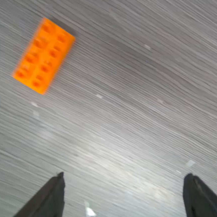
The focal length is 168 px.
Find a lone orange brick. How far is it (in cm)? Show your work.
Position in the image: (43, 55)
Edge pixels: (26, 85), (60, 26)
Apparent size = √((60 - 26)² + (85 - 26)²) = 68 px
True size ≈ 6.3 cm
Distance from the camera = focal length · true size / apparent size = 168 · 6.3 / 68 = 15.6 cm
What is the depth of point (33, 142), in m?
0.179
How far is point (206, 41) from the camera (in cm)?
18.8
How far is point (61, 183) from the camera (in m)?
0.094
